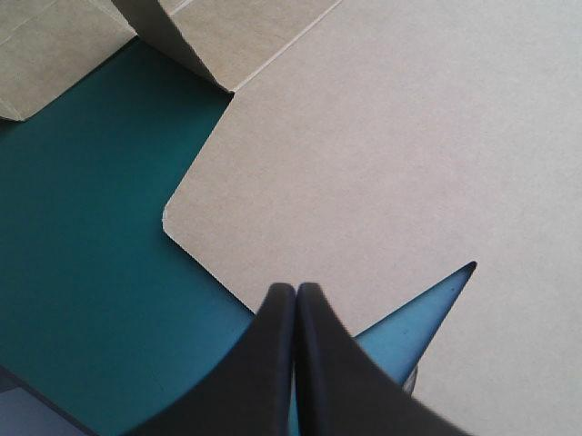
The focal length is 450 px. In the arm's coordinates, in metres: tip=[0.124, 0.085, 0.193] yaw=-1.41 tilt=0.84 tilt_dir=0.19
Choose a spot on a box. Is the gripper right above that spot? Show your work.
Box: at (410, 137)
Spot straight below the gripper: (295, 368)
Gap right in the picture ≈ 0.071 m
Gap up in the picture ≈ 0.137 m
Picture right, in the arm's axes = (cos(yaw), sin(yaw)) = (cos(-1.41), sin(-1.41)) = (0.160, -0.987)
Picture up, in the arm's axes = (-sin(yaw), cos(yaw)) = (0.987, 0.160)
Move = gap right × picture right + gap up × picture up = 0.071 × (0.160, -0.987) + 0.137 × (0.987, 0.160) = (0.147, -0.048) m
Goal = tip + move = (0.124, 0.085) + (0.147, -0.048) = (0.271, 0.037) m
Distance to move = √(0.147² + (-0.048)²) = 0.155 m
Lined up (within 0.02 m)? 0.155 ≥ 0.02, so no
